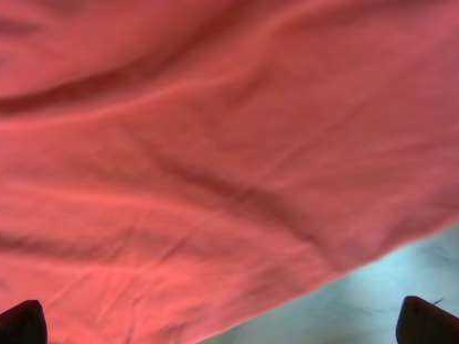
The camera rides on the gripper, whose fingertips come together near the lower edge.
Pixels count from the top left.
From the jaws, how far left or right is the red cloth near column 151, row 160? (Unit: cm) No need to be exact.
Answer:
Probably 4 cm to the left.
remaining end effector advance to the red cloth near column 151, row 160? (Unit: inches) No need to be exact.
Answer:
Roughly 5 in ahead of the tips.
